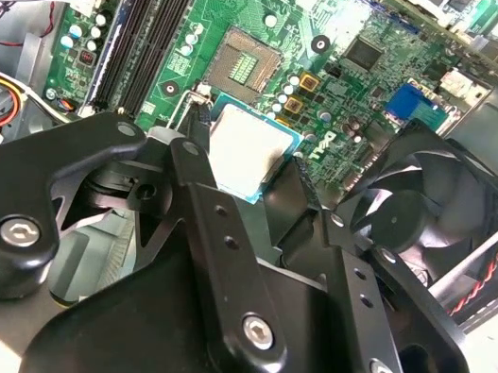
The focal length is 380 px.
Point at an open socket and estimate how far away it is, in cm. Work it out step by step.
Location: (247, 62)
Edge pixels: (217, 53), (267, 79)
Size in the image = sqrt((267 - 217)^2 + (79 - 53)^2) = 56 px
Real size: about 3.9 cm
Distance from the camera = focal length * real size / size in the image = 380 * 3.9 / 56 = 26.5 cm
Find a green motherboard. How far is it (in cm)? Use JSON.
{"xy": [358, 16], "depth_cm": 23.8}
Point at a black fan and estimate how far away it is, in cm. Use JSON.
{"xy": [415, 215], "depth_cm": 19.1}
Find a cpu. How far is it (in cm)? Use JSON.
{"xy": [249, 148], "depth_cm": 14.9}
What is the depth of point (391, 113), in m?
0.27
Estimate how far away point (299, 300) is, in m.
0.08
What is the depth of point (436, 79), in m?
0.25
